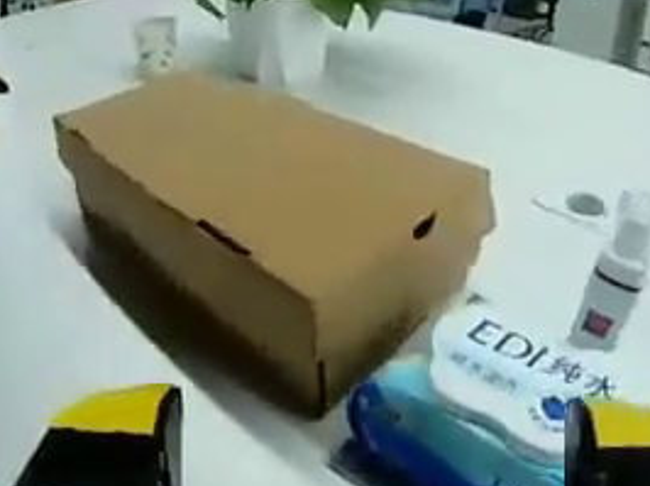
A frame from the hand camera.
**Question:** How far does the small pump bottle at (619, 264) lie from the point of view of this shot?
**Answer:** 224 millimetres.

**Question:** Pixel (595, 37) is how far from the camera?
**Answer:** 2608 millimetres.

**Question:** Which of these two is further from the camera: pixel (162, 240), pixel (89, 262)?
**Answer:** Pixel (89, 262).

**Question:** the camera and pixel (428, 296) less than 500 millimetres apart?
**Answer:** Yep.

**Question:** What's the depth to pixel (287, 345)?
**Answer:** 245 millimetres.

**Question:** does pixel (120, 133) sit closer to the lens than pixel (460, 384) does
**Answer:** Nope.

